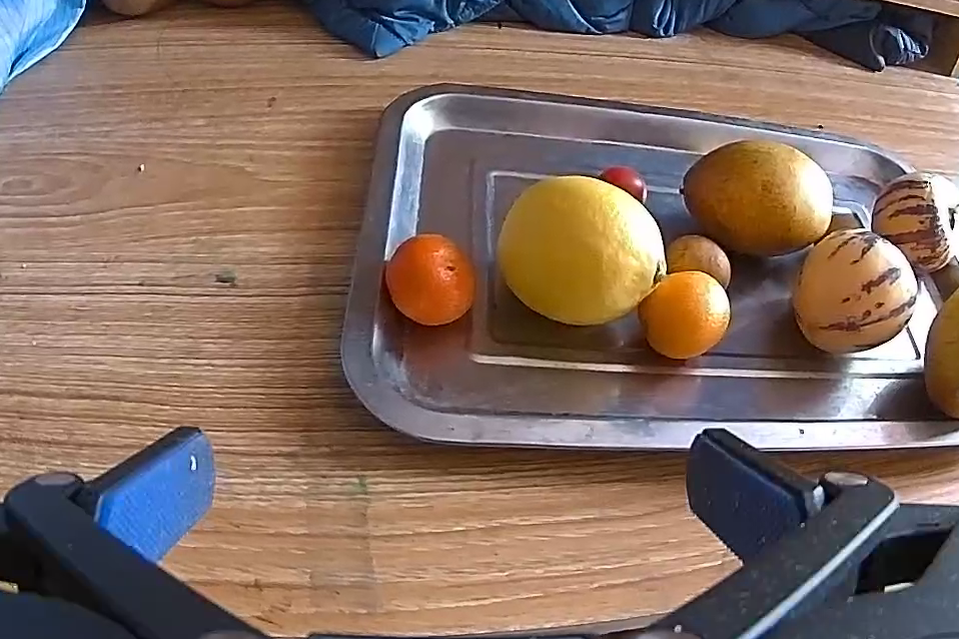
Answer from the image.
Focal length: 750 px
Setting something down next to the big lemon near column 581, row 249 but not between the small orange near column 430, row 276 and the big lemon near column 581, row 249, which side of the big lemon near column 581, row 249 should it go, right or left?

Right

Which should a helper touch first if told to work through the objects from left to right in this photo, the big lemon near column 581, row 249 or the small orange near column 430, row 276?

The small orange

